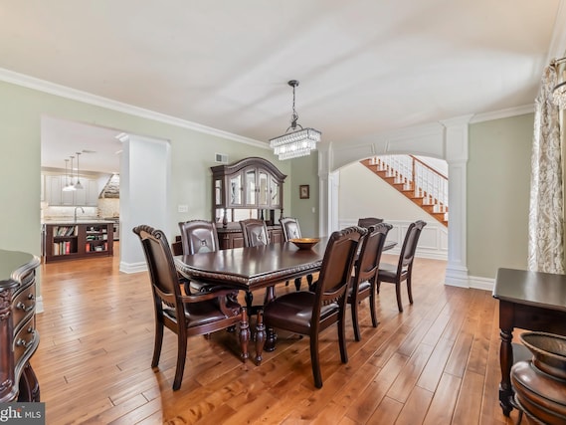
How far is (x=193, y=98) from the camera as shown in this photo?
359 cm

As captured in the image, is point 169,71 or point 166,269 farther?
point 169,71

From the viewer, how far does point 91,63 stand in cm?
277

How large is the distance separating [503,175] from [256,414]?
4.32 metres

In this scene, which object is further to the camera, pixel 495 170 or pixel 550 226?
pixel 495 170

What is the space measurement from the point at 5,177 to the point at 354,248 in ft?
11.8

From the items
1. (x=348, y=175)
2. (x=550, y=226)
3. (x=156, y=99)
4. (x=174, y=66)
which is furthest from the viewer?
(x=348, y=175)

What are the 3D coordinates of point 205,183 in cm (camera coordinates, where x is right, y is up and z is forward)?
(-134, 50, 500)

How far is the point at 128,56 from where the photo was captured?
263 centimetres

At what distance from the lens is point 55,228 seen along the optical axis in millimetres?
6134

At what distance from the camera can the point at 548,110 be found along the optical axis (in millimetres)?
2348

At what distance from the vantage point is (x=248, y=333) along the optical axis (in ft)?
6.84

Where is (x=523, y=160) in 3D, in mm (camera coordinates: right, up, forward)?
(3283, 703, 3735)

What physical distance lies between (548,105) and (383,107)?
1.80m

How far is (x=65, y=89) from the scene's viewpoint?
3362mm

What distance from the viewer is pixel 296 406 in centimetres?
162

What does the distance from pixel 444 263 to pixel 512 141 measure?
9.80ft

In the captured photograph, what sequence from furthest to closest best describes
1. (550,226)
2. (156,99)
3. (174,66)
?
(156,99)
(174,66)
(550,226)

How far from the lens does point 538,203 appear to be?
7.74 ft

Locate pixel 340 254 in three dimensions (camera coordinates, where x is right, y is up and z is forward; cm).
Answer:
(39, -28, 189)

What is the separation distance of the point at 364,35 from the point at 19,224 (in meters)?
3.89

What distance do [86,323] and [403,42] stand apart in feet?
12.8

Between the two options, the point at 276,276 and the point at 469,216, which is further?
the point at 469,216
